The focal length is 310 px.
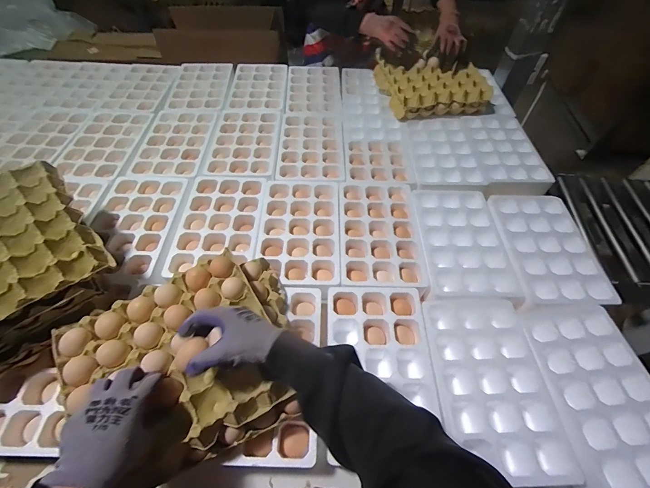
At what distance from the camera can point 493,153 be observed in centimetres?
91.3

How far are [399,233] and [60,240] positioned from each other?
67.5cm

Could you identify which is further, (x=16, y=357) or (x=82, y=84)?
(x=82, y=84)

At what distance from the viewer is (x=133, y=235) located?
0.72m

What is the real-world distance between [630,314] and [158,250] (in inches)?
61.93

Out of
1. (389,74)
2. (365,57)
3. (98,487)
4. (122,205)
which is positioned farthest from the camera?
(365,57)

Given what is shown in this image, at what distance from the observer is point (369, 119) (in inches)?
39.82

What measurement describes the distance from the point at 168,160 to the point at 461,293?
33.00 inches

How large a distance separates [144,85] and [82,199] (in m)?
0.55

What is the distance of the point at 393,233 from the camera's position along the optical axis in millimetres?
744

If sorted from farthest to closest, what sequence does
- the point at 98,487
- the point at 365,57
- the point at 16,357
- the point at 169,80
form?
the point at 365,57 → the point at 169,80 → the point at 16,357 → the point at 98,487

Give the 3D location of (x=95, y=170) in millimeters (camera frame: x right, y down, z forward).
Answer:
(-645, -206, 873)

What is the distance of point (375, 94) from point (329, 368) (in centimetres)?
102.2

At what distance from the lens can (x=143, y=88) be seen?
1.12 m

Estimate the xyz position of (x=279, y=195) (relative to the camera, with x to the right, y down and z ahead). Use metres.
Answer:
(-0.119, -0.129, 0.822)

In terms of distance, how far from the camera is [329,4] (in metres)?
1.07

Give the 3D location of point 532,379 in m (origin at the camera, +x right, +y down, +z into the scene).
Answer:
(0.376, 0.245, 0.563)

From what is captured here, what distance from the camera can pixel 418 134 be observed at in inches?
38.05

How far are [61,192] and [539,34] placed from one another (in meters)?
1.39

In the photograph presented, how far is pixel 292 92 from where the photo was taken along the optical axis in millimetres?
1098

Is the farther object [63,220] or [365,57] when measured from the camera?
[365,57]

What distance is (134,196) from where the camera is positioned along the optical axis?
80.3cm
